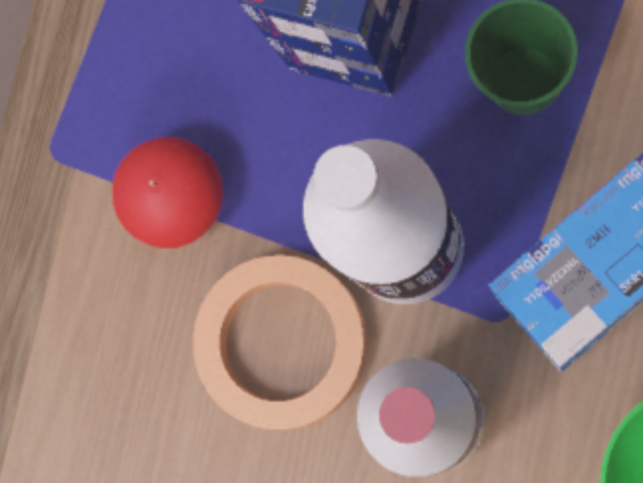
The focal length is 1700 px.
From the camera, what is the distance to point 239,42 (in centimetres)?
114.6

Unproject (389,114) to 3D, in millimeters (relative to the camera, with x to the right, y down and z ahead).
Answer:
(45, -84, 1126)

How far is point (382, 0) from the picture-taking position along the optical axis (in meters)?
0.99

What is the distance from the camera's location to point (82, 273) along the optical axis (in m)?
1.14

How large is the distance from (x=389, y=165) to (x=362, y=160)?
78mm

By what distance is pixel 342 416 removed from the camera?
3.637 feet

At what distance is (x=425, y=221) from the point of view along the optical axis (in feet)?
2.99

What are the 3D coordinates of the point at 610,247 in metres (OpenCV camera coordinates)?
(0.167, 0.003, 1.000)

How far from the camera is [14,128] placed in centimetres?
199.7

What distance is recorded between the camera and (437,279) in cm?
104.3

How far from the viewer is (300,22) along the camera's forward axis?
37.99 inches
